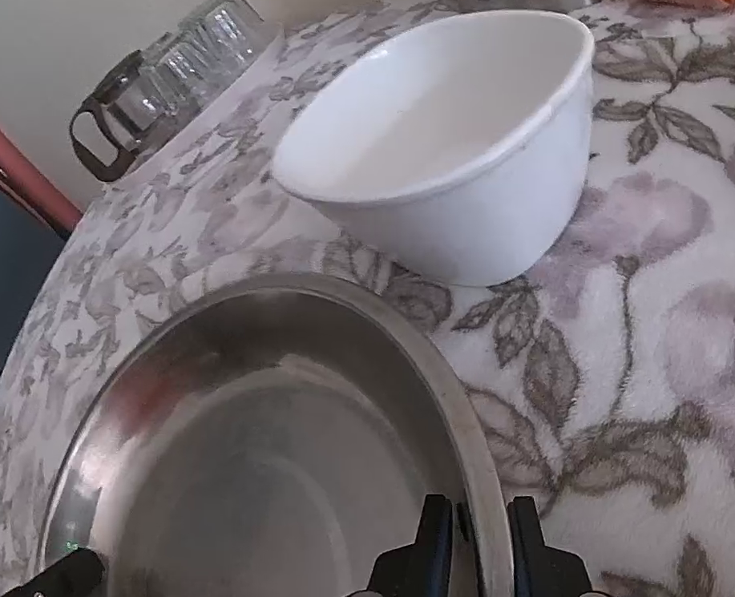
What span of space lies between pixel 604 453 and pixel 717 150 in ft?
0.427

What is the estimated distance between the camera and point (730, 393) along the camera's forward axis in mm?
106

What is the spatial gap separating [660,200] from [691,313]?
0.050 m

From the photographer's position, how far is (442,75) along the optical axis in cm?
19.8

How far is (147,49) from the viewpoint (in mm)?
516

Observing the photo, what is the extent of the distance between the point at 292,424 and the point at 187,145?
38.3 cm

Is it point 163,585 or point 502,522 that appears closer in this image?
point 502,522

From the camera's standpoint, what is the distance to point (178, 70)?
443 mm

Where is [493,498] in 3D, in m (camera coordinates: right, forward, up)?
(0.026, 0.095, -0.042)

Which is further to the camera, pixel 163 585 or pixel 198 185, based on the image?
pixel 198 185

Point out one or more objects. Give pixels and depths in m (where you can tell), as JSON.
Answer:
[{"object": "round steel plate", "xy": [240, 471], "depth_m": 0.181}, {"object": "white bowl", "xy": [454, 159]}]

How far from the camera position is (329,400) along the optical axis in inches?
6.75

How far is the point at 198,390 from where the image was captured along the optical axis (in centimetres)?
21.0

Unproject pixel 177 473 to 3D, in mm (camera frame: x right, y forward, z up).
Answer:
(-89, 201, -74)

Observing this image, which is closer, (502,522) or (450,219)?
(502,522)

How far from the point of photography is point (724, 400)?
106 mm

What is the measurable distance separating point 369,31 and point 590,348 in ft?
1.216

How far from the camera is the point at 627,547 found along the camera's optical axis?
0.328ft
